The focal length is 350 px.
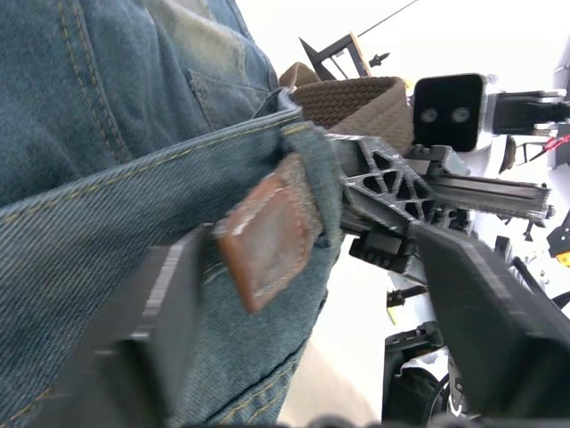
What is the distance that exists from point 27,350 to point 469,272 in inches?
3.99

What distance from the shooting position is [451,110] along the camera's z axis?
191 millimetres

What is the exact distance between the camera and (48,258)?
84 millimetres

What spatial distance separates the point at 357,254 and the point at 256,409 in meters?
0.09

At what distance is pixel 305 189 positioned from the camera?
4.52 inches

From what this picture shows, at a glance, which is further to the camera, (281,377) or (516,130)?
(516,130)

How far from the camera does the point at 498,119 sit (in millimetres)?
183

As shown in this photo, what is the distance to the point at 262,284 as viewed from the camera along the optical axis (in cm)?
10.2

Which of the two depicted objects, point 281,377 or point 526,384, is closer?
point 526,384

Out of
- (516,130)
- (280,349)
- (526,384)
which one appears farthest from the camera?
(516,130)

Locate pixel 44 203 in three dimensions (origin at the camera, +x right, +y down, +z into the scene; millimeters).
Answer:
(-56, -2, 83)

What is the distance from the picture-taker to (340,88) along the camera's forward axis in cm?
20.1

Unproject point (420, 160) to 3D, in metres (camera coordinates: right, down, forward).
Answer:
(0.069, -0.025, 0.178)

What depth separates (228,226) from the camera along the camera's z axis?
9.0 centimetres

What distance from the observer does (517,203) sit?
146 mm

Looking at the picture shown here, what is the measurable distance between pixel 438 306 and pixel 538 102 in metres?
0.14

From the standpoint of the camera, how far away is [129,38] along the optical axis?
167 millimetres

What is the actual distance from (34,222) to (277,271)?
0.06 m

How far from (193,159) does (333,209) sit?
49 mm

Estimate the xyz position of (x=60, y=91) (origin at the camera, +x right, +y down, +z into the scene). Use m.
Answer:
(-0.080, -0.043, 0.126)

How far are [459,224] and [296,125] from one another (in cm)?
10.5

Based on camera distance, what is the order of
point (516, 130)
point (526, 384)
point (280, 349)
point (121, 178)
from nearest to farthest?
point (526, 384), point (121, 178), point (280, 349), point (516, 130)
